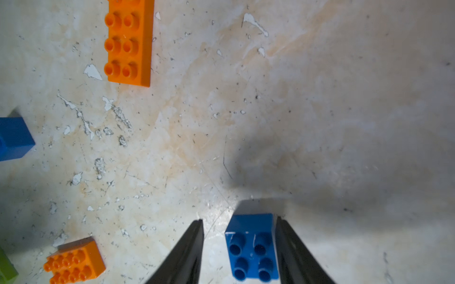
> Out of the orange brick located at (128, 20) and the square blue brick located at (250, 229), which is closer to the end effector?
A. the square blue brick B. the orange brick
A
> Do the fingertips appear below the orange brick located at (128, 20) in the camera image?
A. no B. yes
B
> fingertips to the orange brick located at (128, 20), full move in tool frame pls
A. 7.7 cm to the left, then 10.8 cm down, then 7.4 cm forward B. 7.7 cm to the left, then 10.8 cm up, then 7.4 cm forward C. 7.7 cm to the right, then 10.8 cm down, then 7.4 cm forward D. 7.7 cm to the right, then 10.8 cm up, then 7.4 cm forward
B
